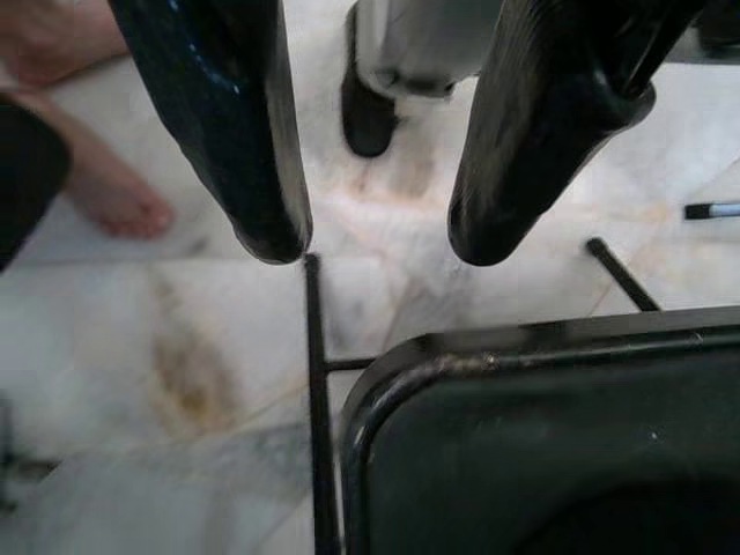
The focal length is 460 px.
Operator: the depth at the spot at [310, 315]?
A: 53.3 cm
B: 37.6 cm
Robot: A
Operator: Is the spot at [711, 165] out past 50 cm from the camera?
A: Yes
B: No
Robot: A
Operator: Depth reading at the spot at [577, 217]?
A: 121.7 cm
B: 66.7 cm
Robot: B
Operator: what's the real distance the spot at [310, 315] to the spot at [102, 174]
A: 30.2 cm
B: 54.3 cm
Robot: A
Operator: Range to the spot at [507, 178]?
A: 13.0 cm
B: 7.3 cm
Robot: B
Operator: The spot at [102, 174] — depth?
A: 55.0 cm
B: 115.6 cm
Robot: A
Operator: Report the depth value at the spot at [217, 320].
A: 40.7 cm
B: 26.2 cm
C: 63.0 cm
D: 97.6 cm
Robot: C
